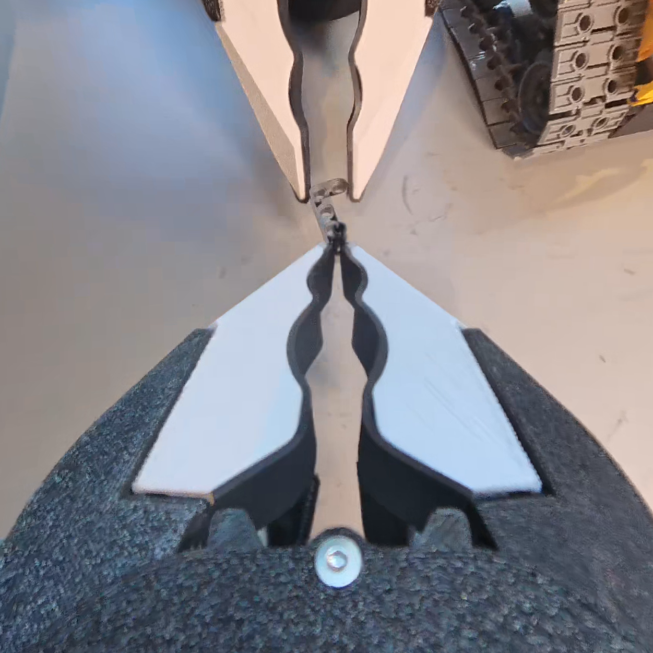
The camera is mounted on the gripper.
- Tell me how far into the scene the spot at pixel <428, 489> sits, measured from the camera. Roughly is fine.
- 7 centimetres
- Depth of the spot at pixel <3, 318> from the viewer? Roughly is fine.
- 17 centimetres
- Estimate how far from the lens the spot at pixel <399, 544> is. Roughly is fine.
- 17 centimetres
- Okay, the spot at pixel <266, 338> versus the spot at pixel <281, 622>: which one's closer to the camera?
- The spot at pixel <281, 622>
- Tell me the distance from the viewpoint to the spot at pixel <51, 210>. Roughly is fine.
- 18 centimetres
- Tell me the distance from the viewpoint to the spot at pixel <383, 171>. Roughly is fine.
- 19 centimetres
- How far are the spot at pixel <3, 318> and the spot at pixel <51, 210> from each other? Roughly is fine.
- 5 centimetres
- What is the direct line distance between the spot at pixel <281, 622> and the spot at pixel <428, 489>? Roughly is fine.
- 3 centimetres
